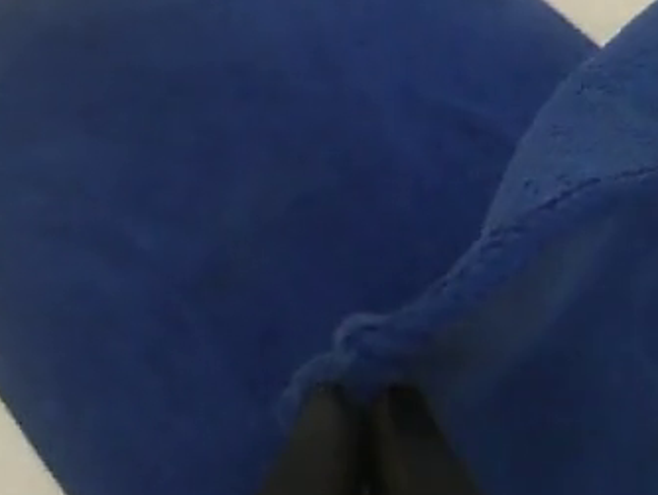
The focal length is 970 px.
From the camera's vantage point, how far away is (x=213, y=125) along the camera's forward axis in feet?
1.241

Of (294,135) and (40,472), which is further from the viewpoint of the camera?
(294,135)

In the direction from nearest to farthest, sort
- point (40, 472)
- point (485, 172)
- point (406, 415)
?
1. point (406, 415)
2. point (40, 472)
3. point (485, 172)

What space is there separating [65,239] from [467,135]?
0.160m

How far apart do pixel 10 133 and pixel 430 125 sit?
0.163 m

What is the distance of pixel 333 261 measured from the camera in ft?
1.145

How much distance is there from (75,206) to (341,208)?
0.317ft

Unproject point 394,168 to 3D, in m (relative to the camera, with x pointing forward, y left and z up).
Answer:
(0.374, -0.026, 0.031)

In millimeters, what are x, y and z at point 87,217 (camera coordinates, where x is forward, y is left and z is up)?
(351, 87, 11)

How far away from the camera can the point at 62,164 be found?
36.3 centimetres

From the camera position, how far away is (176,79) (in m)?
0.390

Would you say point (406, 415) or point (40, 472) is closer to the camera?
point (406, 415)

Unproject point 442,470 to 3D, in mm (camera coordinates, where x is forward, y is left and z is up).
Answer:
(94, -11, -21)

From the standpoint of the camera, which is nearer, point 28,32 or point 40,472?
point 40,472

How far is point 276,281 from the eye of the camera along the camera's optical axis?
0.343 metres

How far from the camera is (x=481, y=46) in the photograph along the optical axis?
0.415 metres

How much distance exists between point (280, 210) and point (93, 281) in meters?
0.071

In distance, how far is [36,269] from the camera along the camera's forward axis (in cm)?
33.9

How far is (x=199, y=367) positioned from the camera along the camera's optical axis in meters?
0.325

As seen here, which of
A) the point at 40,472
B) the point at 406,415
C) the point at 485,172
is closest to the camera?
the point at 406,415

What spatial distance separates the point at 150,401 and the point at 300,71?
152mm

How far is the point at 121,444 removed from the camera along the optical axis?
1.024ft

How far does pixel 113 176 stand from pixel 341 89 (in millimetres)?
99
